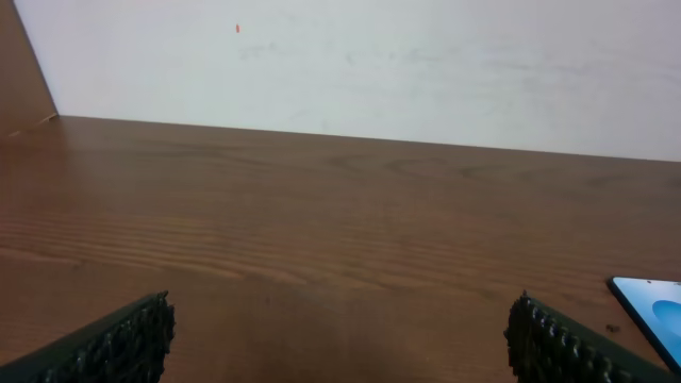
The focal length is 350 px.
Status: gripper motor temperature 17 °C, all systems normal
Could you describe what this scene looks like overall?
A brown wood-grain surface fills most of the view, with a plain white wall-like surface behind it. Two dark, ridged gripper fingers reach in from the bottom corners, and part of a flat blue item with a dark edge shows at the right. The middle of the wooden surface is empty.
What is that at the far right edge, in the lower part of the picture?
A light blue, dark-edged flat object, partly cut off
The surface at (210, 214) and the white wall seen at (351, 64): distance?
12.9 in
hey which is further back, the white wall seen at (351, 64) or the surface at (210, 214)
The white wall seen at (351, 64)
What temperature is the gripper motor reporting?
17 °C
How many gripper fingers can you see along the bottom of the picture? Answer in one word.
Two
